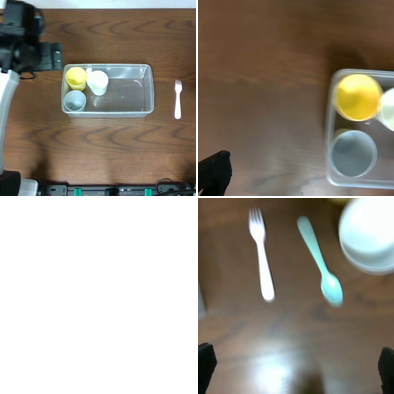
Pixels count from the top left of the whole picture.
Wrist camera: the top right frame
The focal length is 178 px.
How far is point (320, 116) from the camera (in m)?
0.370
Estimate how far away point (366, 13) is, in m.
0.372
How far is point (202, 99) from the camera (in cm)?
35.4
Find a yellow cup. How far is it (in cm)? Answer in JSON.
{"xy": [356, 96], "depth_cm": 29.8}
